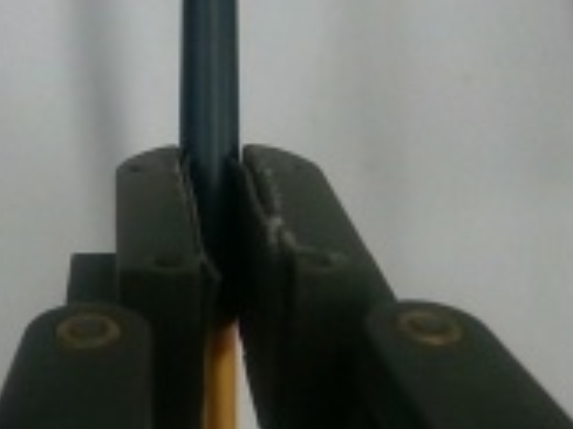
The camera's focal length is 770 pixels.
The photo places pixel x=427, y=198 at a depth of 0.177 m.
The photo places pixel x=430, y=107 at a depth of 0.179 m.
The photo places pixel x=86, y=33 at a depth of 0.165 m.
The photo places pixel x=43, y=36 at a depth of 0.163 m.
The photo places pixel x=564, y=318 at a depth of 0.181 m.
